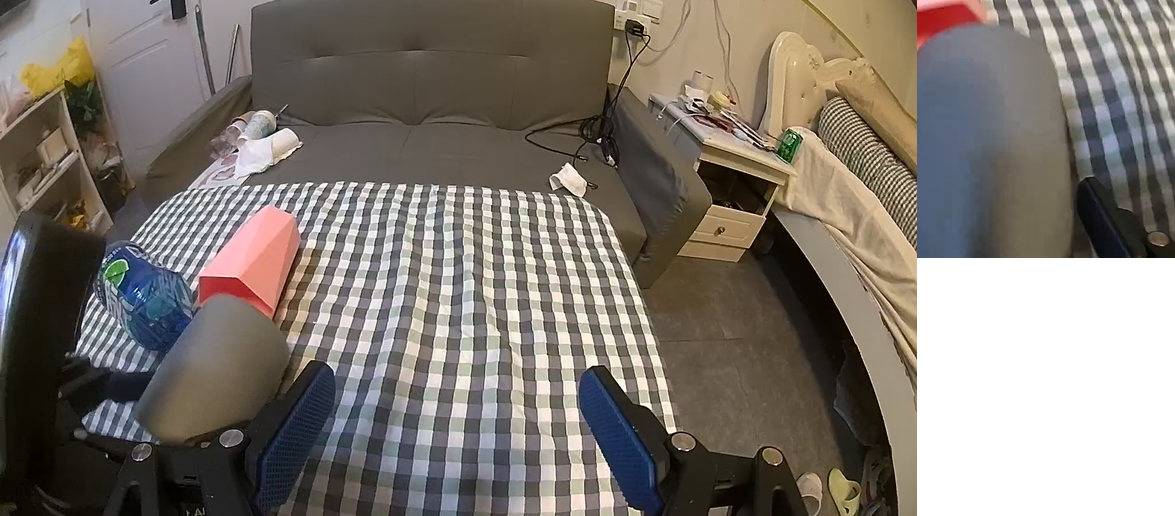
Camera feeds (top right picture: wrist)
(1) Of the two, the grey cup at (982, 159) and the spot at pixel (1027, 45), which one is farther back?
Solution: The spot at pixel (1027, 45).
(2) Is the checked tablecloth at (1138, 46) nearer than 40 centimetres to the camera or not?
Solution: Yes.
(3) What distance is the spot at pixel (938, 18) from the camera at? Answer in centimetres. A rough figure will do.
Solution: 12 centimetres.
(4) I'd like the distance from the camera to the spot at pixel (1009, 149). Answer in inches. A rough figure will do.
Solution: 4 inches.
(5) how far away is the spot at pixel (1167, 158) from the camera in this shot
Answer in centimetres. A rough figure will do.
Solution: 18 centimetres.
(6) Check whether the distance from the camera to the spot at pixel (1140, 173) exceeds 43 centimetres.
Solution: No.
